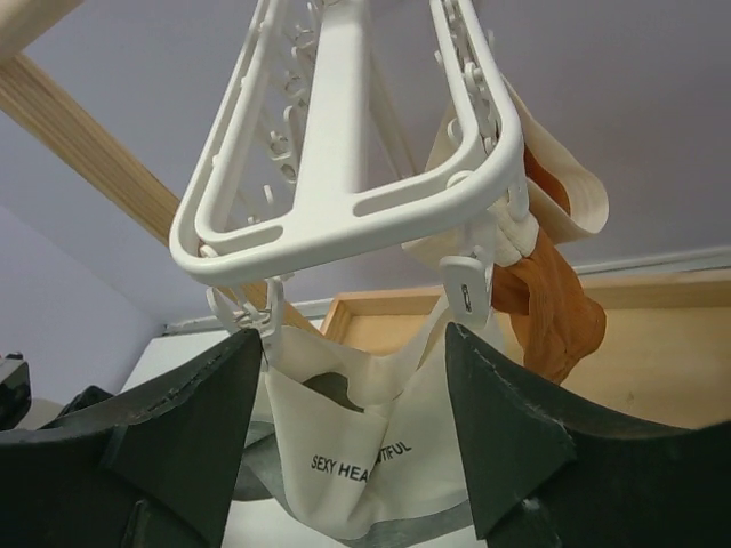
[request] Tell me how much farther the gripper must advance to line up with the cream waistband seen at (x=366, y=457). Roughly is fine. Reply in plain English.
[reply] About 1 cm, forward only.
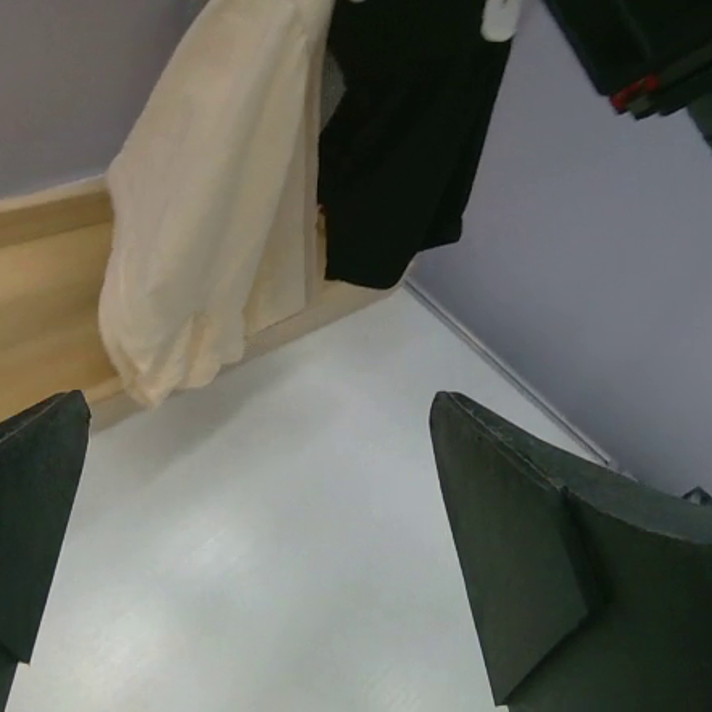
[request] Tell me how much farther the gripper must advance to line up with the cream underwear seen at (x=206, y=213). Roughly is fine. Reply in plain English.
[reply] About 20 cm, forward only.
